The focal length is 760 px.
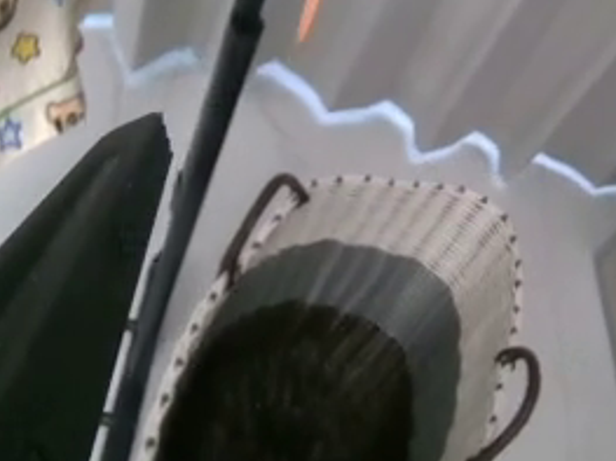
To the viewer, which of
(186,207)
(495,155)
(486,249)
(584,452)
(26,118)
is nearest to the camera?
(26,118)

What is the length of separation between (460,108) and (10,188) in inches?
32.16

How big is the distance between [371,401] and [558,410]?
0.404 metres

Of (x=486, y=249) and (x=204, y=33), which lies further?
(x=204, y=33)

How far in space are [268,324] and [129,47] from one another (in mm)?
609

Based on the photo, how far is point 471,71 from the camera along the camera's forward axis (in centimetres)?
137.7

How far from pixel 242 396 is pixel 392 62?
0.686 meters

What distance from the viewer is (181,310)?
1.226 m

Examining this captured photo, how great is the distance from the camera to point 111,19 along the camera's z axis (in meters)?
1.434

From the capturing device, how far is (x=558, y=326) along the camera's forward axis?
4.708 feet

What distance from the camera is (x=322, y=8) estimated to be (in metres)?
1.344

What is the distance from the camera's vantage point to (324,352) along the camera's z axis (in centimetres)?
119.0

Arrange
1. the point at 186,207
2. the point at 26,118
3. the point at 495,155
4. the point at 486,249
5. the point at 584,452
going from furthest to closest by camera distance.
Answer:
the point at 495,155
the point at 584,452
the point at 486,249
the point at 186,207
the point at 26,118

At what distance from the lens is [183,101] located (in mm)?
1436

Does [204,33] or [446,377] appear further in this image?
[204,33]

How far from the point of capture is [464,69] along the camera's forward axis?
138.2cm

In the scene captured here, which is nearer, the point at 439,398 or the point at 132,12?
the point at 439,398

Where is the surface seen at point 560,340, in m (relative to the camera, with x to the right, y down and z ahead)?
(0.483, 0.209, 1.418)

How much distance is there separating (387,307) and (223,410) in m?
0.279

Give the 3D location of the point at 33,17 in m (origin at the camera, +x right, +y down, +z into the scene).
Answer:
(-0.203, -0.161, 0.579)

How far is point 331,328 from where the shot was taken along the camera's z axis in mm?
1165

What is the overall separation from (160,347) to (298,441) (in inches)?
9.80

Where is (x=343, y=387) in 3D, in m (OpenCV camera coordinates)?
(0.058, 0.237, 1.189)
